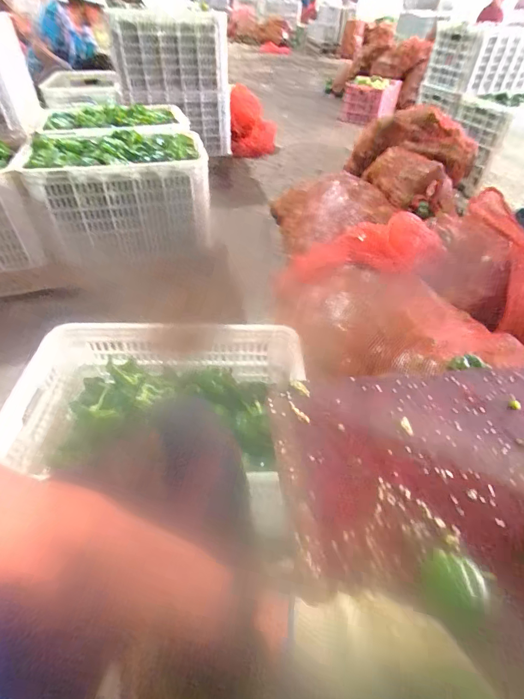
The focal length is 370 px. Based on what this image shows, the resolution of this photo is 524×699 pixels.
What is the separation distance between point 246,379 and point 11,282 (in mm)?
831

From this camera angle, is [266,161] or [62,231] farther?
[266,161]

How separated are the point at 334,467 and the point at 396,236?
65.2 cm

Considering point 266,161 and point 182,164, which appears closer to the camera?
point 182,164

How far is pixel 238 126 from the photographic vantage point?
220.1cm

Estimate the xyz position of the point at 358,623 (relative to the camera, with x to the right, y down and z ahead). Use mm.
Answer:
(82, 232, 311)

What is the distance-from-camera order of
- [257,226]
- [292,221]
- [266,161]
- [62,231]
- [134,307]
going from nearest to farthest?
[62,231] → [134,307] → [292,221] → [257,226] → [266,161]

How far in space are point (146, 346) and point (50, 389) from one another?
0.691ft

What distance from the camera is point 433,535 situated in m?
0.429

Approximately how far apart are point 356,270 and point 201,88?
125.1 centimetres

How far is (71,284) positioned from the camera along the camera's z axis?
117.6cm

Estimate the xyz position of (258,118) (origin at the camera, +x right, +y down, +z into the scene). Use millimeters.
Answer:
(-21, -1351, 2142)

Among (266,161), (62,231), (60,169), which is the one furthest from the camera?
(266,161)

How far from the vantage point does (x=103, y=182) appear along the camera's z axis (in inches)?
39.85

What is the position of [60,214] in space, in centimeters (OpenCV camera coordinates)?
(-58.4, -39.1, 106.4)

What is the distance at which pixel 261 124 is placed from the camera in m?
2.216

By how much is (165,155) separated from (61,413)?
753 mm

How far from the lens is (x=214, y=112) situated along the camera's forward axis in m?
1.703

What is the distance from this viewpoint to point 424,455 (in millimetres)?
499

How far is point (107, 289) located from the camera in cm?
119.8

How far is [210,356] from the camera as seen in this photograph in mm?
830

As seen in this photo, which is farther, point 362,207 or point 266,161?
point 266,161

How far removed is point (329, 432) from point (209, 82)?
1726 mm
